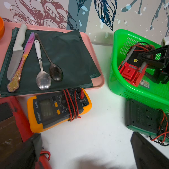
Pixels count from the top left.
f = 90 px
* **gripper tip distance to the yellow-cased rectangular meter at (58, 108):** 12.7 centimetres
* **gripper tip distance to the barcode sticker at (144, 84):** 37.2 centimetres
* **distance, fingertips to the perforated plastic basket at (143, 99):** 26.2 centimetres
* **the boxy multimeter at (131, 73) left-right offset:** 14.3 centimetres to the right
